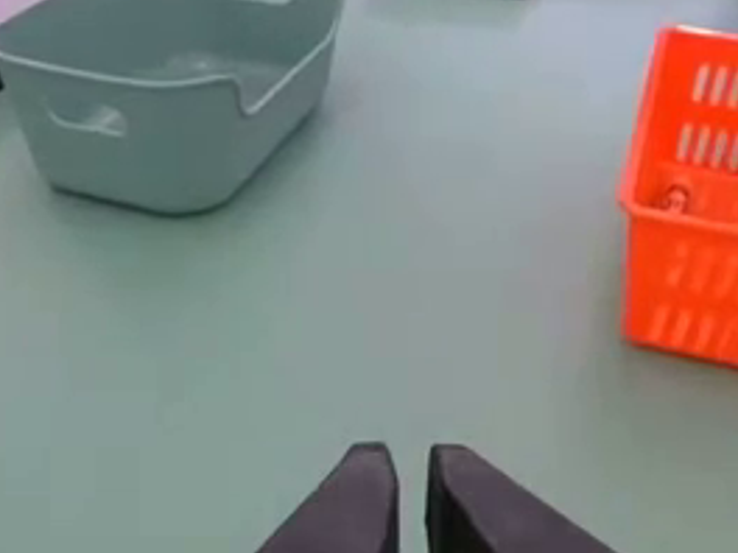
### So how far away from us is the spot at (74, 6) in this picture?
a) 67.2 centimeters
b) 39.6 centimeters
b

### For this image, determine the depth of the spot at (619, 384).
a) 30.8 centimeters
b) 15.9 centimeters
a

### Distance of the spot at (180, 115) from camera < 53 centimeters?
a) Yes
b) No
a

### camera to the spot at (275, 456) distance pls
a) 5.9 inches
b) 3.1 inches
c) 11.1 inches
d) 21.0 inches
c

